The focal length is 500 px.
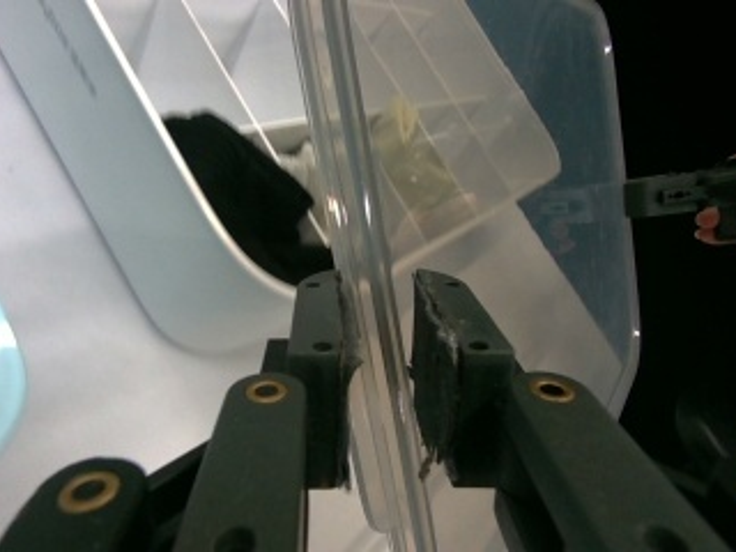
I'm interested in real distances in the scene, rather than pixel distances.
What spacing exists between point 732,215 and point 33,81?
0.371m

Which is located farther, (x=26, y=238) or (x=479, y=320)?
(x=26, y=238)

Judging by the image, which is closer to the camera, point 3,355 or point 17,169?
point 3,355

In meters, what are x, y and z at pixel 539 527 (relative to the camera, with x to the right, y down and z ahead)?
(0.022, 0.032, 0.065)

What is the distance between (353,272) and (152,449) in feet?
0.413

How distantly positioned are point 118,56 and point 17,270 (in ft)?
0.283

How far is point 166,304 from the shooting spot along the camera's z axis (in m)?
0.182

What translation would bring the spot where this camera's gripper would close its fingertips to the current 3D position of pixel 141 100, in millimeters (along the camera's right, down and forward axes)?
(-68, -59, 27)

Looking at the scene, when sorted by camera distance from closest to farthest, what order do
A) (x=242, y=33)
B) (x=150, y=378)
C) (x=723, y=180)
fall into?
(x=150, y=378)
(x=242, y=33)
(x=723, y=180)

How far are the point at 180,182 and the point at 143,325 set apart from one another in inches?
3.01

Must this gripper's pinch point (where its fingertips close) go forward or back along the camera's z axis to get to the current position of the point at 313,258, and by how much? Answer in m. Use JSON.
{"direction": "forward", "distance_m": 0.079}

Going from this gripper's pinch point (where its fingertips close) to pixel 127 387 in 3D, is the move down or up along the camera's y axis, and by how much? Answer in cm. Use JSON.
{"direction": "down", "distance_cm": 3.4}

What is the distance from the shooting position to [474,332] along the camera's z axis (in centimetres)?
8.2

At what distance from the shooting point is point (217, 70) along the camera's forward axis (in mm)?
205

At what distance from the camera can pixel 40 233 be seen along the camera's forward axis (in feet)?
0.590

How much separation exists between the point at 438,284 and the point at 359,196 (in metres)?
0.024

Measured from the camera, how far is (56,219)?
186mm

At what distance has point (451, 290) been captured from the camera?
9.8cm

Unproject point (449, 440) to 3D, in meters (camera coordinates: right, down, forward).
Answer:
(0.013, 0.026, 0.080)

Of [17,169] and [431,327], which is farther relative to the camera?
[17,169]

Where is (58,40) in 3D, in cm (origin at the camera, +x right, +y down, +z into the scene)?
(-10.2, -7.8, 15.7)

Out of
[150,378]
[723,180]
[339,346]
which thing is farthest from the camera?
[723,180]

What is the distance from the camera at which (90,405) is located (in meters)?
0.169

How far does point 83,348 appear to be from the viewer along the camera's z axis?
17.5 cm

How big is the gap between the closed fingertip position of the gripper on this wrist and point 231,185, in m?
0.081

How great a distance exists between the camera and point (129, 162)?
158mm

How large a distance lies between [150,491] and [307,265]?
0.134 meters
